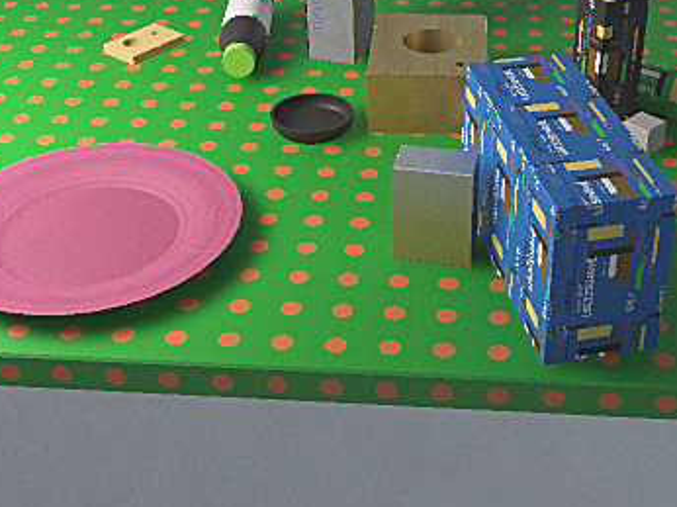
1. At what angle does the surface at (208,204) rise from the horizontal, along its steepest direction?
roughly 14°
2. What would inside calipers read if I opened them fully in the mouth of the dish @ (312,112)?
roughly 68 mm
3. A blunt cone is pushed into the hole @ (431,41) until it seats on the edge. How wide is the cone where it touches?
roughly 52 mm
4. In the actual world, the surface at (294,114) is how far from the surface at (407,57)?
roughly 116 mm
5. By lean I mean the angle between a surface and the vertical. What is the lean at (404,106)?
roughly 0°
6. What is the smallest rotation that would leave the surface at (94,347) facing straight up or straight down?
roughly 1°
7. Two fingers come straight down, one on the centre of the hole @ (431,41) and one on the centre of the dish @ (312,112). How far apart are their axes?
roughly 119 mm
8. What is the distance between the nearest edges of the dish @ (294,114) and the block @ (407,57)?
roughly 13 mm
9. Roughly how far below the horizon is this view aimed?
roughly 36°
